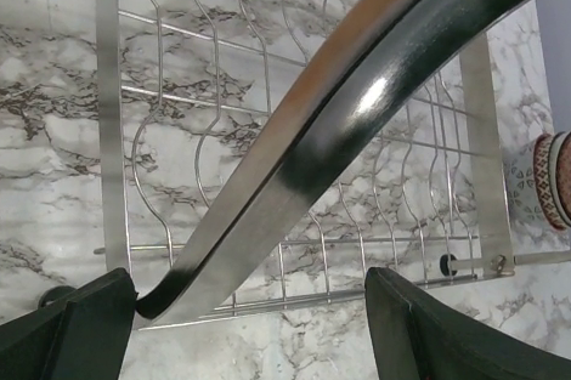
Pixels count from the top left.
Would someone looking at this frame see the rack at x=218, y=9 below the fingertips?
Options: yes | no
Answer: no
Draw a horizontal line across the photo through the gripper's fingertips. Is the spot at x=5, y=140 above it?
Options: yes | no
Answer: yes
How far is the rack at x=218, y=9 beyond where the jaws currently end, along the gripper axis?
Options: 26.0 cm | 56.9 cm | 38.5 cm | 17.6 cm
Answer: 26.0 cm
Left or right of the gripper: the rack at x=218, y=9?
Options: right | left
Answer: left
